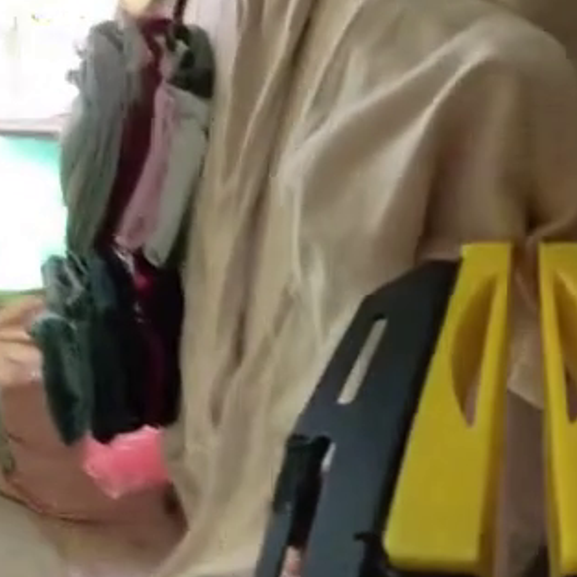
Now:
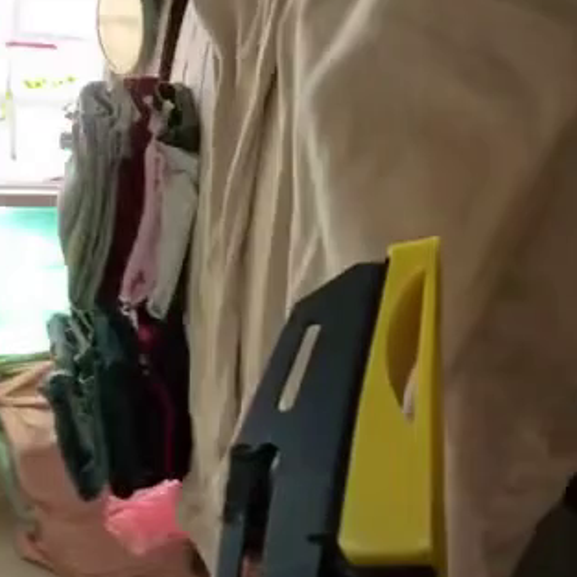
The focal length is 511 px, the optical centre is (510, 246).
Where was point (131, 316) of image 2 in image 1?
[128, 261]
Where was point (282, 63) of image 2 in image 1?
[318, 14]
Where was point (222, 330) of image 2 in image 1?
[227, 287]
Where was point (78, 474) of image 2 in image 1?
[62, 418]
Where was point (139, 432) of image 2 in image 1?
[127, 379]
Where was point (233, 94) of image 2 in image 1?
[257, 42]
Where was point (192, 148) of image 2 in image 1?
[204, 92]
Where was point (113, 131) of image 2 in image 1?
[123, 72]
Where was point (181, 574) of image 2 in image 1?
[155, 516]
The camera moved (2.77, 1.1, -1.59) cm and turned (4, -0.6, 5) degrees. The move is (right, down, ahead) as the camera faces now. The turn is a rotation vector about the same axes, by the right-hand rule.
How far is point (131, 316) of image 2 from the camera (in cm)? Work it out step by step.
In image 1: (128, 261)
Lens distortion: too large to triangulate
Depth ≈ 81.2 cm
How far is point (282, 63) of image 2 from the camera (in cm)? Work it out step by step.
In image 1: (318, 14)
Lens distortion: too large to triangulate
Depth ≈ 38.8 cm
